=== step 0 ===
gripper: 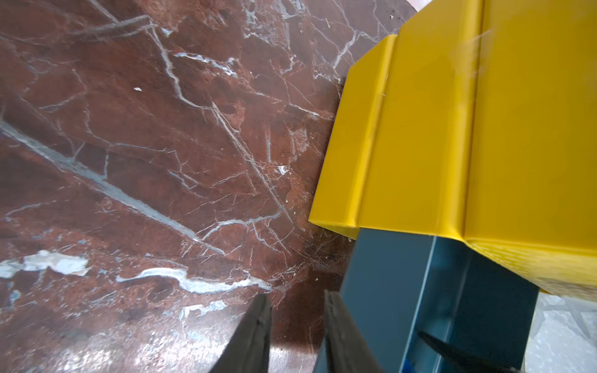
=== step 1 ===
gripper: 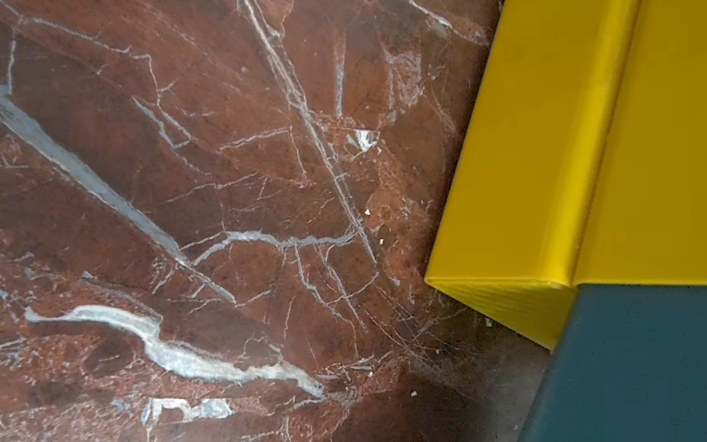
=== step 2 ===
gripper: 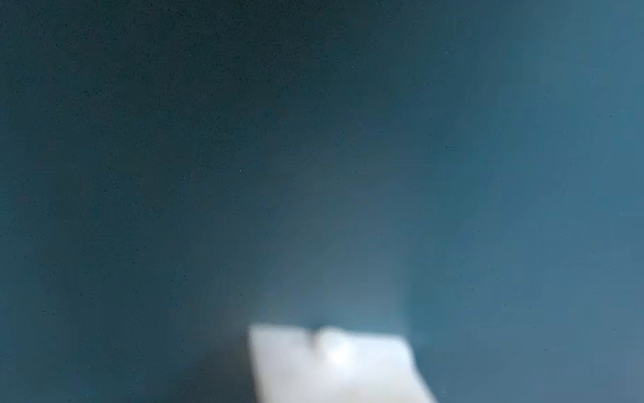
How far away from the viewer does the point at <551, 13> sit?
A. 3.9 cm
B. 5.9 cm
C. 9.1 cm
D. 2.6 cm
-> A. 3.9 cm
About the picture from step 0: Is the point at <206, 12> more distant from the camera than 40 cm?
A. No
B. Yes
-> A. No
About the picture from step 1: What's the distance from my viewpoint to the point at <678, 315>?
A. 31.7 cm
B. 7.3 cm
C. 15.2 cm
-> C. 15.2 cm
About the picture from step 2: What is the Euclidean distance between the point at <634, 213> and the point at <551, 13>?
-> 2.1 cm
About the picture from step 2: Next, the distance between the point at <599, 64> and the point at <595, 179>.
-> 1.0 cm
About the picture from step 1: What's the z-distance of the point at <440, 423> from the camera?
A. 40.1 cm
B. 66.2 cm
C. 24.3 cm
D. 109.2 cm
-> C. 24.3 cm
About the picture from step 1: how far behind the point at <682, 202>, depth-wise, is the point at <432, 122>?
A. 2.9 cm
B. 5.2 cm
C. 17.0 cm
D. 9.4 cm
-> D. 9.4 cm
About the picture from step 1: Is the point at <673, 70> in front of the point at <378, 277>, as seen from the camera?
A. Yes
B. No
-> A. Yes
